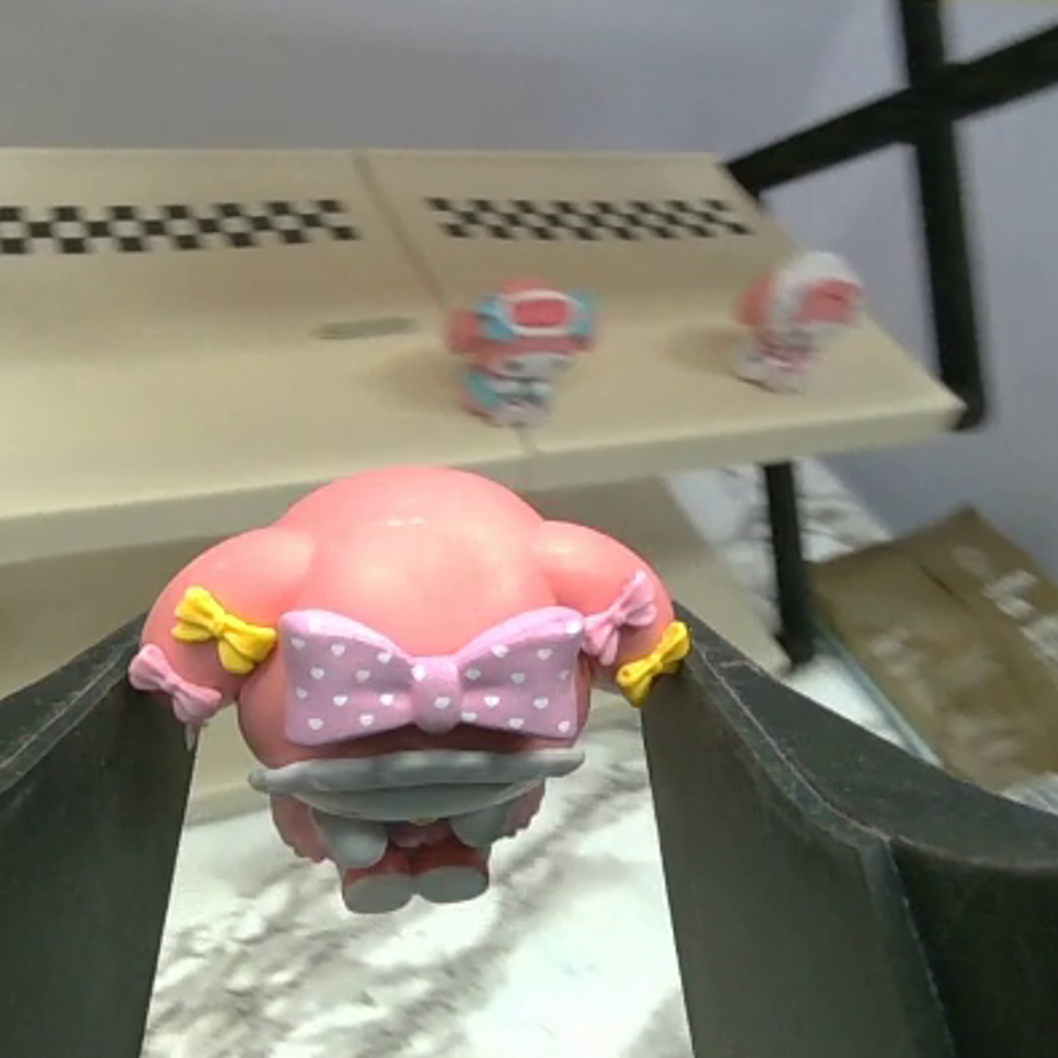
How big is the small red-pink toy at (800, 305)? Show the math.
Physical size: about 6.6 cm
Endpoints: (741, 377), (840, 259)
Size in pixels = sqrt((840 - 741)^2 + (377 - 259)^2) = 154 px
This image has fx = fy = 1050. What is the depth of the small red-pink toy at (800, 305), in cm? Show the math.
Depth = focal length * physical size / size in pixels = 1050 * 6.6 / 154 = 45.0 cm
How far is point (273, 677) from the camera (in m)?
0.109
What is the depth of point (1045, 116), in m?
0.677
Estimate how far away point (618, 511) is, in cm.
70.1
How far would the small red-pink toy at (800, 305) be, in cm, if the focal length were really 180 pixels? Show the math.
Depth = focal length * physical size / size in pixels = 180 * 6.6 / 154 = 7.7 cm
